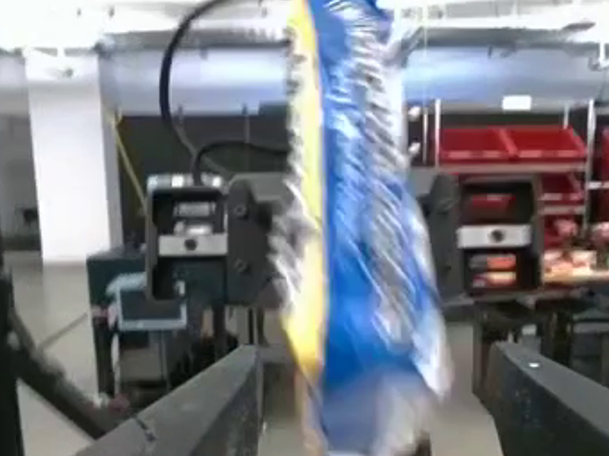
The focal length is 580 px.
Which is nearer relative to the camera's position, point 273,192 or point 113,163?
point 273,192

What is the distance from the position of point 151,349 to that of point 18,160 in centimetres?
291.9

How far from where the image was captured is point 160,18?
4676mm

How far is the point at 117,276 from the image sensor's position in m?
2.557

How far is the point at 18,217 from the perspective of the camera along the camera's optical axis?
16.007 ft

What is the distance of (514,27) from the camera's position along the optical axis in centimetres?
470.4

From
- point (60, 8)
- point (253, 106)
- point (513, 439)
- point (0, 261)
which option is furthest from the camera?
point (253, 106)

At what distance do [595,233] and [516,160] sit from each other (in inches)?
49.90

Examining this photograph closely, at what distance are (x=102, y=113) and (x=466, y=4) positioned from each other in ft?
10.213

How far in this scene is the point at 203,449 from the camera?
0.224ft

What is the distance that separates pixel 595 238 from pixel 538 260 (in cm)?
315.3

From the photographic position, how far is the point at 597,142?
426.1 centimetres

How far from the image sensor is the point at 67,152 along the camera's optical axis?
494.1 cm

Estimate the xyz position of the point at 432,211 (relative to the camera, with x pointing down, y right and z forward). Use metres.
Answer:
(-0.007, 0.057, 0.256)

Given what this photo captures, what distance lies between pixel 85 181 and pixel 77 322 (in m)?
1.291

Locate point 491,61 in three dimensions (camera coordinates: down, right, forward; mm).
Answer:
(-1361, 1539, 4805)

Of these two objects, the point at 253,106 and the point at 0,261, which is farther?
the point at 253,106

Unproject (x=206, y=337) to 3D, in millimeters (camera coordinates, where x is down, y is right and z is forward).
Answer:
(577, -512, 3024)

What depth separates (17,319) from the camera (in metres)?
0.521

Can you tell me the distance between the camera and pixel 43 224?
16.207 feet

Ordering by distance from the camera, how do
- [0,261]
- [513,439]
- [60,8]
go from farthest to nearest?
[60,8] > [0,261] > [513,439]

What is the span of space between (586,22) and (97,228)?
4365 mm

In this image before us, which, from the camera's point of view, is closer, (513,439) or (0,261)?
(513,439)
